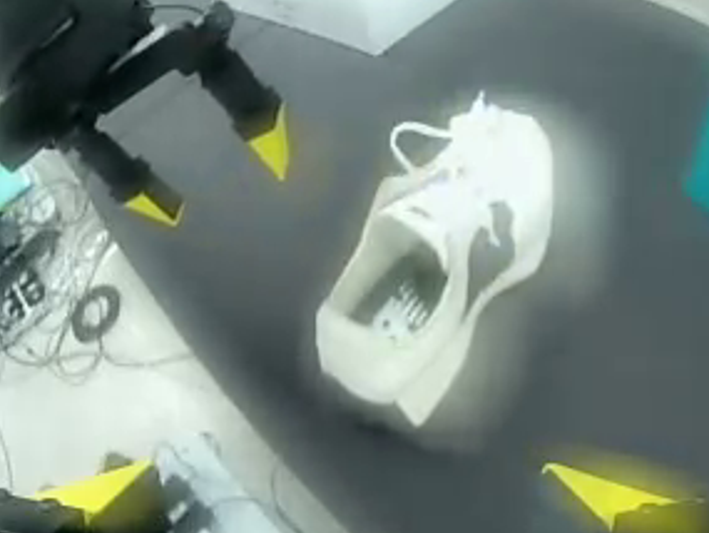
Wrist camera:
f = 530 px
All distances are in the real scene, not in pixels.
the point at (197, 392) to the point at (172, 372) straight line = 0.11 meters
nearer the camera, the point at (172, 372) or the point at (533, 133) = the point at (533, 133)
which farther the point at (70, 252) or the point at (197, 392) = the point at (70, 252)
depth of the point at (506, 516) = 0.32 meters
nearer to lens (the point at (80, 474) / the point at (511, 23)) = the point at (511, 23)
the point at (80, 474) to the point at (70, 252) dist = 0.83 meters
